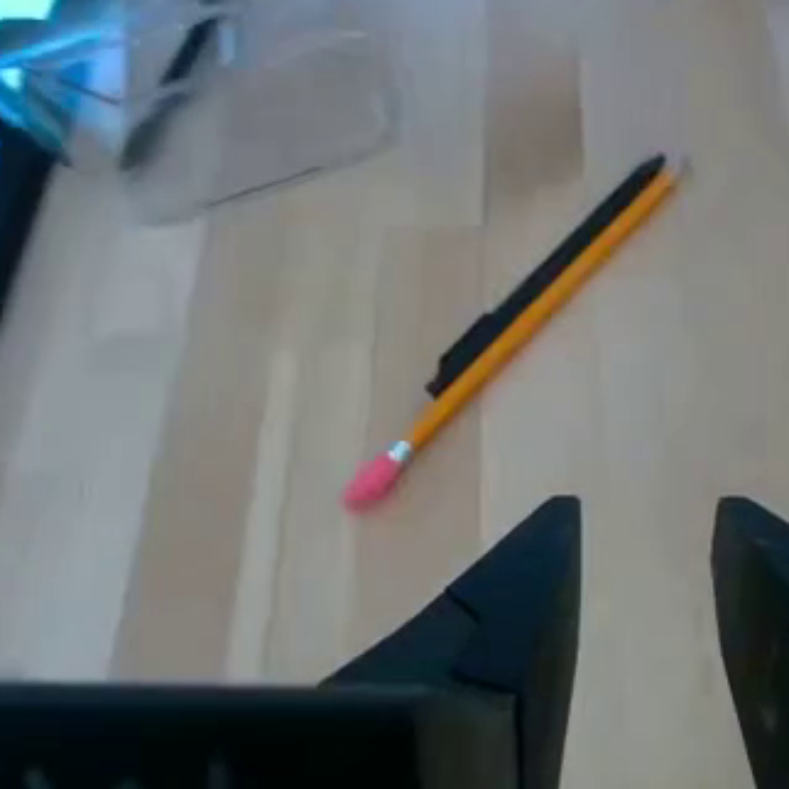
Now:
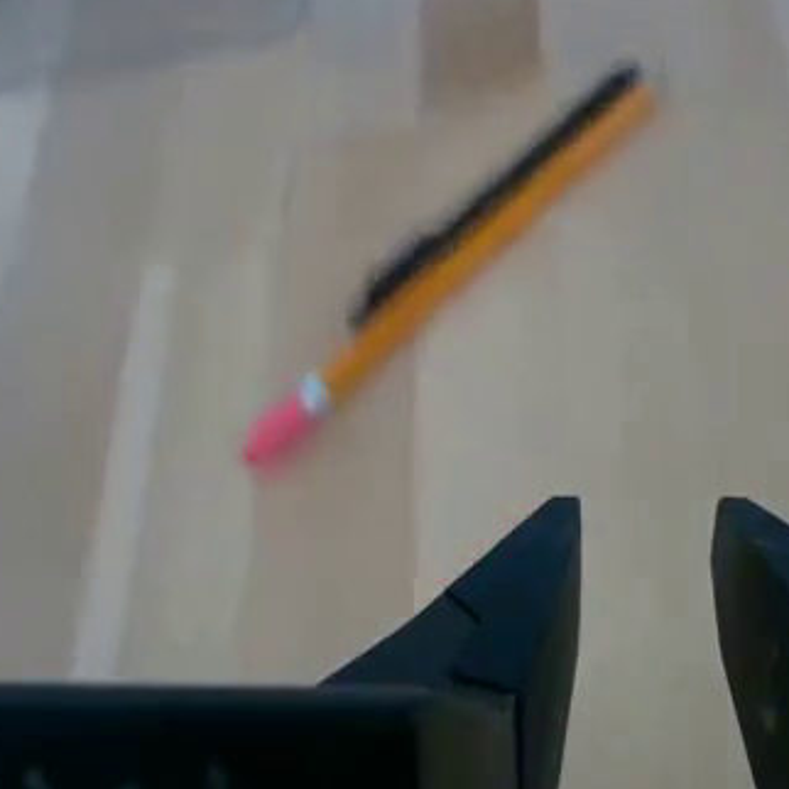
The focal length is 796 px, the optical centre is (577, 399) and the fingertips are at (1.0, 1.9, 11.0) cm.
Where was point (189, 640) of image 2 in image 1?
[311, 653]
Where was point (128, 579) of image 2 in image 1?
[265, 606]
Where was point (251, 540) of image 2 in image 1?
[354, 572]
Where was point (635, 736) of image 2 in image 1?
[650, 738]
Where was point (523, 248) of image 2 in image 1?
[568, 317]
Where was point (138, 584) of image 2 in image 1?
[272, 610]
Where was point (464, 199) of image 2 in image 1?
[516, 281]
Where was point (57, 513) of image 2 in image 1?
[214, 556]
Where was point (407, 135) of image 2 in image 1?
[473, 233]
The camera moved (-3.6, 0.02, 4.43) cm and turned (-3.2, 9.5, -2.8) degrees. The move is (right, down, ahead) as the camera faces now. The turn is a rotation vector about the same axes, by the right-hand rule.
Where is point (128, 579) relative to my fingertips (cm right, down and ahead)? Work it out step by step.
Same point in image 1: (265, 606)
Lens distortion: small
With the camera's turn undone = (265, 606) rotated by (3.2, -9.5, 2.8) degrees = (96, 555)
Shift in x = 96 - 128 = -32 px
Pixels from centre = 96 - 577 = -481 px
Depth = (focal length * move right - pixels from centre * move ahead) / shift = (796 * (-3.6) - (-481) * 4.43) / (-32) = (-2865.6 - (-2130.83)) / (-32) = -734.77 / (-32) = 23.0 cm
Right of the camera: about -13.1 cm
Down from the camera: about 5.3 cm
From the fingertips = (right, down, depth) - fingertips = (-13.1, 5.3, 23.0) - (1.0, 1.9, 11.0) = (-14.1, 3.4, 12.0) cm
Between the fingers? no
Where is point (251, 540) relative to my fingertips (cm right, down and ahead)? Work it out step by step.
Same point in image 1: (354, 572)
Lens distortion: small
With the camera's turn undone = (354, 572) rotated by (3.2, -9.5, 2.8) degrees = (199, 520)
Shift in x = 199 - 251 = -52 px
Pixels from centre = 199 - 577 = -378 px
Depth = (focal length * move right - pixels from centre * move ahead) / shift = (796 * (-3.6) - (-378) * 4.43) / (-52) = (-2865.6 - (-1674.54)) / (-52) = -1191.06 / (-52) = 22.9 cm
Right of the camera = (x - centre x) * depth / focal length = (251 - 577) * 22.9 / 796 = -9.4 cm
Down from the camera = (y - centre y) * depth / focal length = (540 - 399) * 22.9 / 796 = 4.1 cm
From the fingertips = (right, down, depth) - fingertips = (-9.4, 4.1, 22.9) - (1.0, 1.9, 11.0) = (-10.4, 2.2, 11.9) cm
Between the fingers? no
